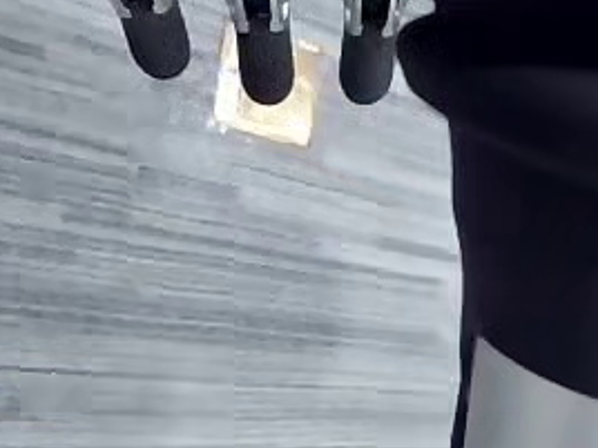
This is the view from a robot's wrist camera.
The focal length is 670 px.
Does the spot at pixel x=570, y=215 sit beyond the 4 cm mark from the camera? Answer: yep
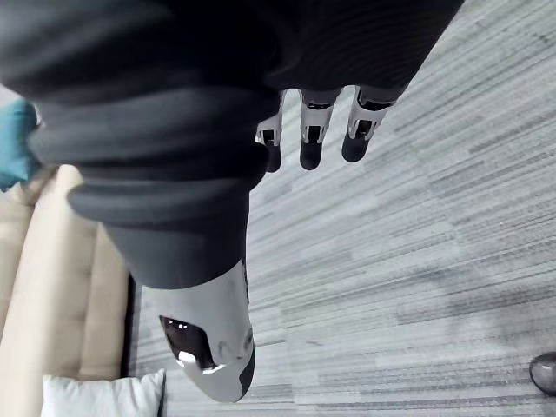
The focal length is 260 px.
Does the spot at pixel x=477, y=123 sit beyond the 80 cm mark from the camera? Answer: nope
